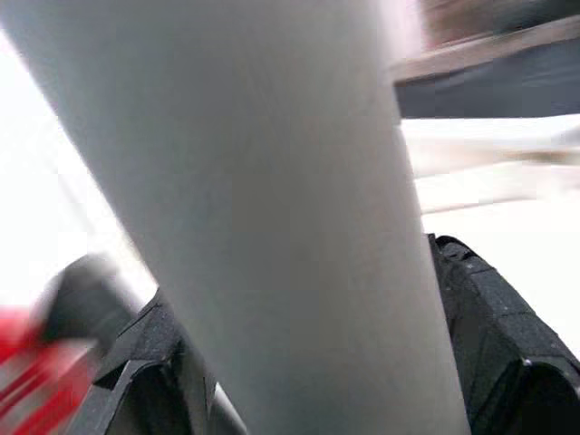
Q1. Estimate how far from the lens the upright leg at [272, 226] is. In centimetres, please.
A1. It's roughly 5 centimetres from the lens.

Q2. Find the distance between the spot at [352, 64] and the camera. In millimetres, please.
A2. The depth is 44 millimetres.

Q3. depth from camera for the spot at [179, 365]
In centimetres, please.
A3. The spot at [179, 365] sits about 6 centimetres away.

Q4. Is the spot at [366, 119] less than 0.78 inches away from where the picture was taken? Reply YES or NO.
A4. NO

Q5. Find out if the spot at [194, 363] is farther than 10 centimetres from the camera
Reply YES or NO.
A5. NO

